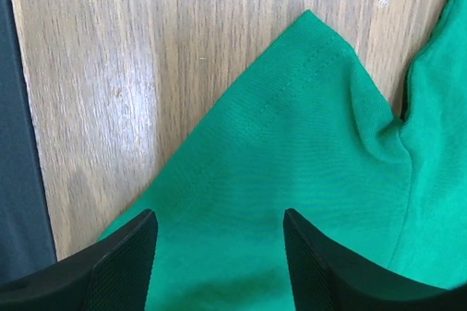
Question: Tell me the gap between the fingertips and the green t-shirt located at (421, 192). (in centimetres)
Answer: ~9.8 centimeters.

